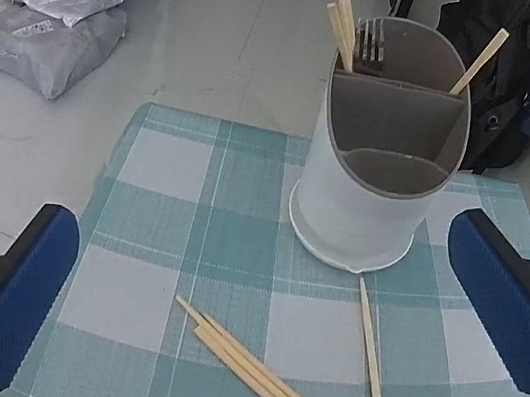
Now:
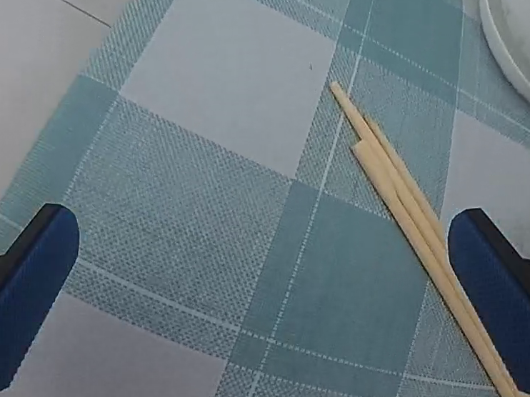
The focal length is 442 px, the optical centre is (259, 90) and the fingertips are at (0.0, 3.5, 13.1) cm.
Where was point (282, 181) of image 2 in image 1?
[152, 355]
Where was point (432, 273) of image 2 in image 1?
[261, 394]
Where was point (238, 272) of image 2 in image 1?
out of view
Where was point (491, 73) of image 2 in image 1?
[304, 258]
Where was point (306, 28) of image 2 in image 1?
[158, 267]
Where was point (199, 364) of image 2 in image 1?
out of view
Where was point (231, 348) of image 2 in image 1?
out of view
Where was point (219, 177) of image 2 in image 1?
[115, 356]
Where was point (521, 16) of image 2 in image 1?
[308, 218]
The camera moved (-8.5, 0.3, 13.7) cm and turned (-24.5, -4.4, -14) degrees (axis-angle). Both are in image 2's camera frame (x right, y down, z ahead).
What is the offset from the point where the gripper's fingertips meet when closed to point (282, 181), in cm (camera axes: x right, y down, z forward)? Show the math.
Match in image 1: (152, 355)
Lens distortion: too large to triangulate
Depth ≈ 16.6 cm
Right of the camera = (x - centre x) * depth / focal length = (282 - 259) * 16.6 / 442 = 0.9 cm
Down from the camera = (y - centre y) * depth / focal length = (181 - 90) * 16.6 / 442 = 3.4 cm
Offset = (right, down, depth) - fingertips = (0.9, 3.4, 16.6) - (0.0, 3.5, 13.1) = (0.9, -0.1, 3.5) cm
Between the fingers? no
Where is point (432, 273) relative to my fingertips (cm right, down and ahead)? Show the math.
Match in image 1: (261, 394)
Lens distortion: too large to triangulate
Depth ≈ 16.5 cm
Right of the camera ≈ 7.3 cm
Down from the camera ≈ 7.7 cm
Offset = (right, down, depth) - fingertips = (7.3, 7.7, 16.5) - (0.0, 3.5, 13.1) = (7.3, 4.2, 3.4) cm
Between the fingers? no
